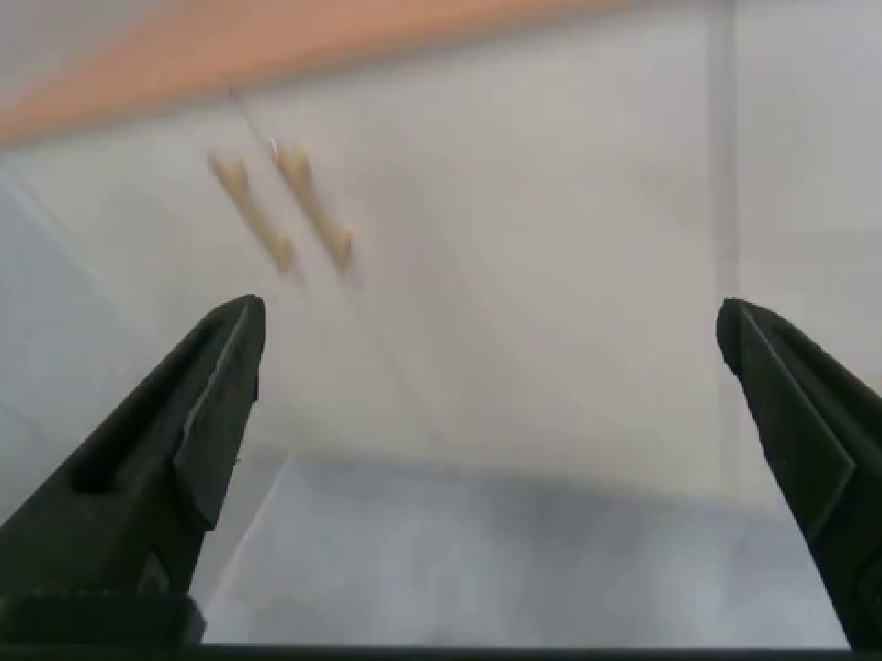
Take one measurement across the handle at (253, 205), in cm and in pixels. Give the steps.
Physical size ≈ 13.3 cm
Edge pixels: (224, 160), (290, 262)
Size in pixels = sqrt((290 - 224)^2 + (262 - 160)^2) = 121 px
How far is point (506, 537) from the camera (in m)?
0.987
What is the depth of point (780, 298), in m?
0.523
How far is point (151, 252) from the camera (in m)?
0.782
